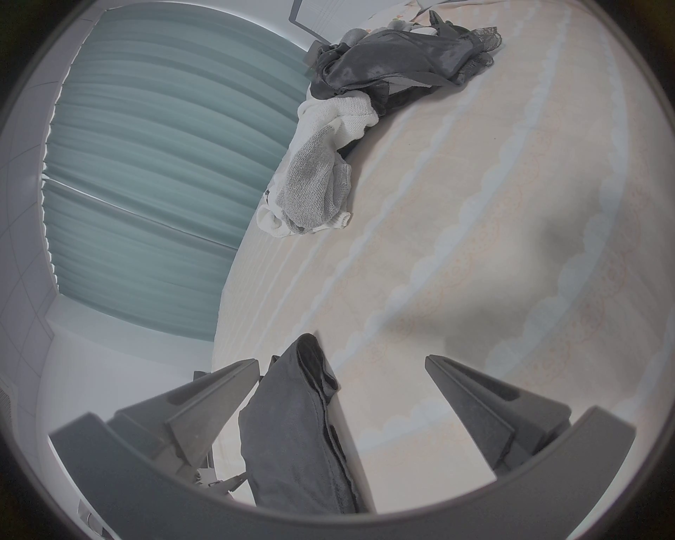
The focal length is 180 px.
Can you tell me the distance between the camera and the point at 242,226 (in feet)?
4.83

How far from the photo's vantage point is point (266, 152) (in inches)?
46.34

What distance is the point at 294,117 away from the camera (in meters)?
1.07

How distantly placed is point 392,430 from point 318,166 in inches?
10.26

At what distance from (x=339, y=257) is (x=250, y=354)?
33.6 cm

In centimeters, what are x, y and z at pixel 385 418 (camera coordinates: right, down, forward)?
(3.6, 10.8, 10.8)

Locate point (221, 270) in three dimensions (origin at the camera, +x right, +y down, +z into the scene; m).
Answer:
(-1.167, -0.005, 1.646)

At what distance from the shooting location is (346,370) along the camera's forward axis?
0.502ft

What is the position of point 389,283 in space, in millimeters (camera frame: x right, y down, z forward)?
(42, 11, 145)

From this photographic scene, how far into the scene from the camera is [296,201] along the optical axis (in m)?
0.20

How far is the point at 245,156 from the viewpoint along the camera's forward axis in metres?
1.14

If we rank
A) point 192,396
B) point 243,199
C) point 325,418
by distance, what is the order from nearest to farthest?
point 192,396 → point 325,418 → point 243,199

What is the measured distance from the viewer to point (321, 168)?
19.7 centimetres

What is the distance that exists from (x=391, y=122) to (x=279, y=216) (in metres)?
0.23

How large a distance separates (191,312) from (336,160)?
95.00 inches

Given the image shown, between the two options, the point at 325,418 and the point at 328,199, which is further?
the point at 328,199

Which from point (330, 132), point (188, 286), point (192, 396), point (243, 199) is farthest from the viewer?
point (188, 286)

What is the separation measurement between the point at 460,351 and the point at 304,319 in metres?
0.18

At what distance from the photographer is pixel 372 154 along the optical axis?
0.715 feet

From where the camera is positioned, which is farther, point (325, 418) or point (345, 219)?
point (345, 219)

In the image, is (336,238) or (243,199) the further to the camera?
(243,199)

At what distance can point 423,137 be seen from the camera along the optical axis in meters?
0.15

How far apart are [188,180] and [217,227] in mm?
458
